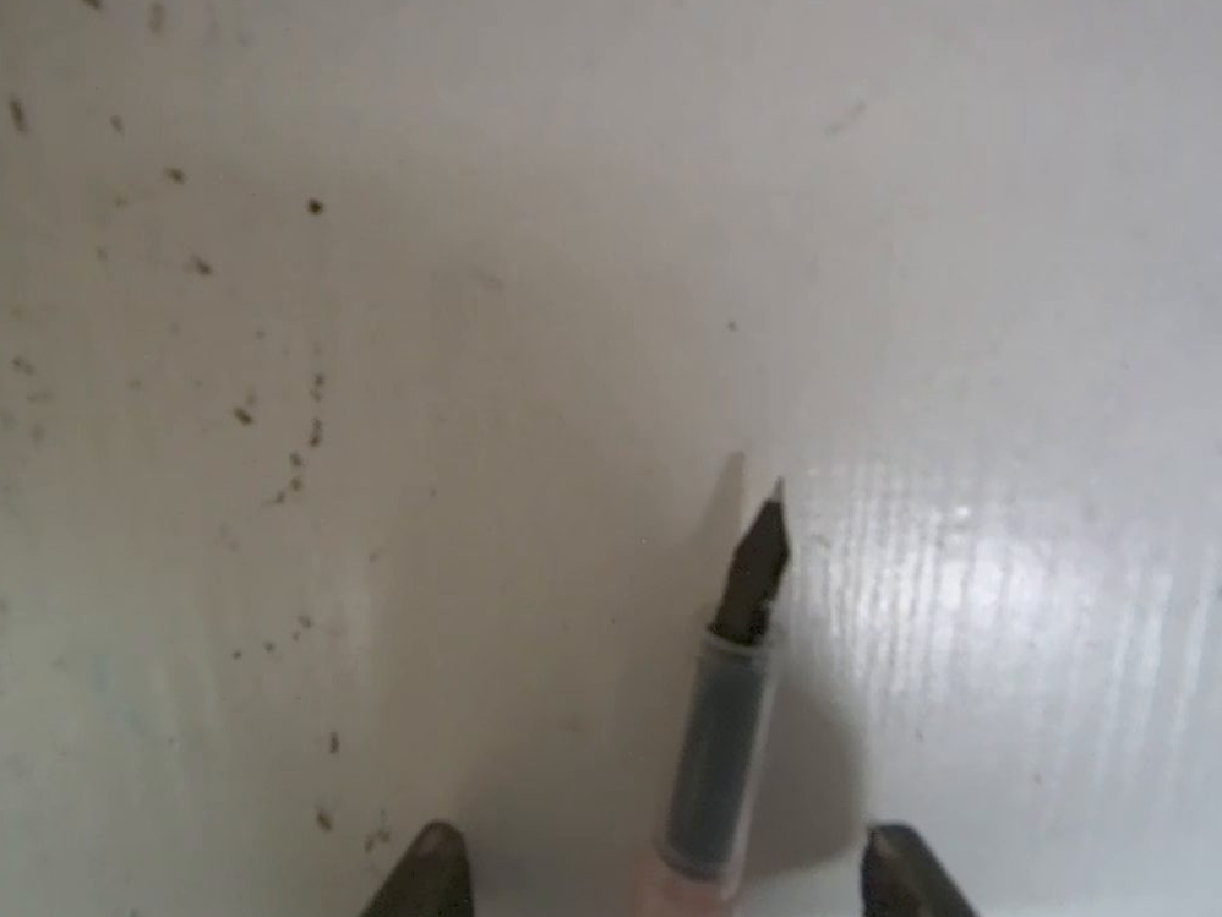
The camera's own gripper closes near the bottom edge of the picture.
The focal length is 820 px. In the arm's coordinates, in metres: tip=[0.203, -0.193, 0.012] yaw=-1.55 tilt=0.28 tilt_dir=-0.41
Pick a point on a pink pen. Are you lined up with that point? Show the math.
Pink pen: pixel (702, 845)
Going straight down, the gripper lands at: (660, 849)
Offset right in the image ≈ 0.005 m
Offset up in the image ≈ 0.001 m
Image right, in the arm's axes = (cos(yaw), sin(yaw)) = (cos(-1.55), sin(-1.55)) = (0.021, -1.000)
Image up, in the arm's axes = (-sin(yaw), cos(yaw)) = (1.000, 0.021)
Move = offset right × image right + offset up × image up = 0.005 × (0.021, -1.000) + 0.001 × (1.000, 0.021) = (0.001, -0.005) m
Goal = tip + move = (0.203, -0.193) + (0.001, -0.005) = (0.204, -0.198) m
Length of the move = √(0.001² + (-0.005)²) = 0.005 m
Lined up (within 0.02 m)? 0.005 < 0.02, so yes
